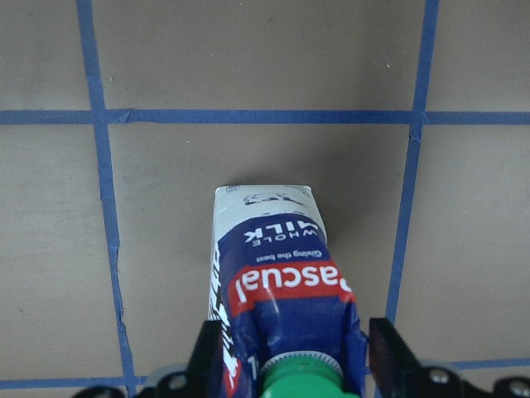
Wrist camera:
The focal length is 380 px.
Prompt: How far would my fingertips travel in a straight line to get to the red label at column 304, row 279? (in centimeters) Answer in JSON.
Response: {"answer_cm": 3.0}

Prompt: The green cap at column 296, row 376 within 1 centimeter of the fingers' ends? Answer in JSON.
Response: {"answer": false}

